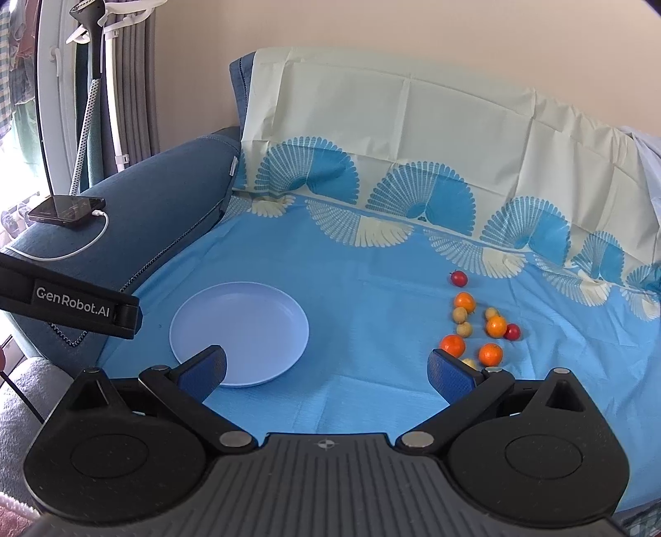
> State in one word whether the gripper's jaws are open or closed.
Open
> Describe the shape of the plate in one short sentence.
The plate is round.
> What's the range from the camera to the point at (163,213)? Roughly is fine. Answer in a sentence.
It's about 50 centimeters away.
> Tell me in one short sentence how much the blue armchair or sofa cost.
I can't tell its price from the photo.
